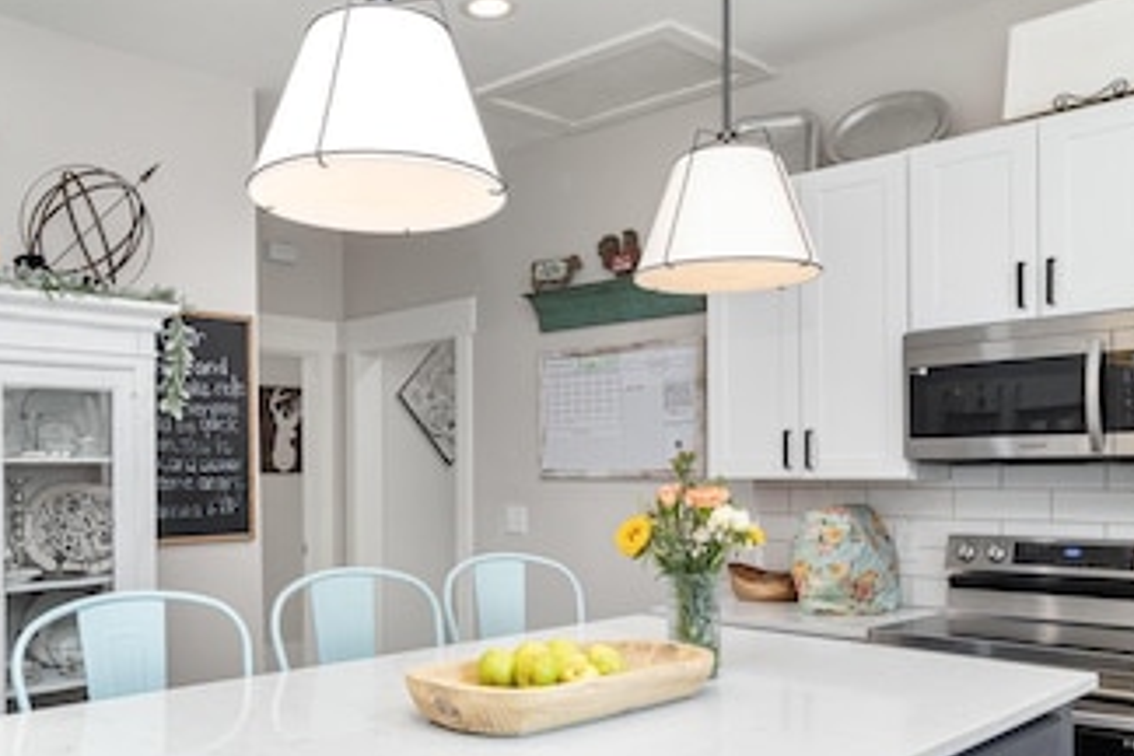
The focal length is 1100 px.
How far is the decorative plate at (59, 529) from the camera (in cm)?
325.0
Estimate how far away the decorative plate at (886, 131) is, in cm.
347.3
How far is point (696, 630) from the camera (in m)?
2.072
